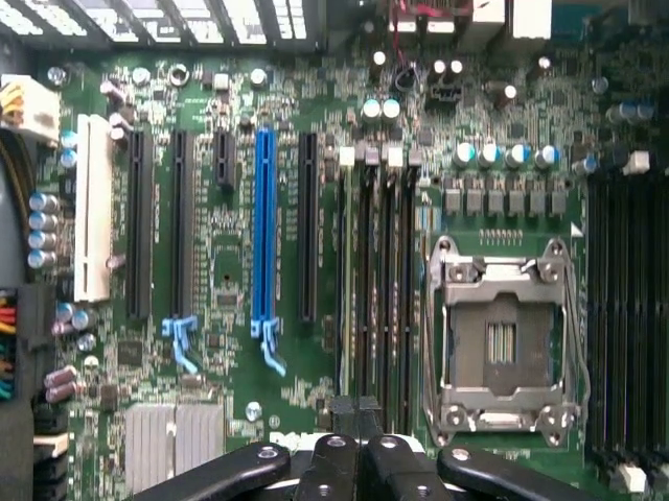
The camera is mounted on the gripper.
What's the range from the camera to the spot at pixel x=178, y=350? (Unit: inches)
It's 7.4 inches away.

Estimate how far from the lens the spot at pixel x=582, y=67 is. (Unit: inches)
Around 8.1 inches.

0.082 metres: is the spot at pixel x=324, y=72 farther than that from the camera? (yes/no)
Yes.

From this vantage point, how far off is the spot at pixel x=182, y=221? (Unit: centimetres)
19.9 centimetres from the camera.

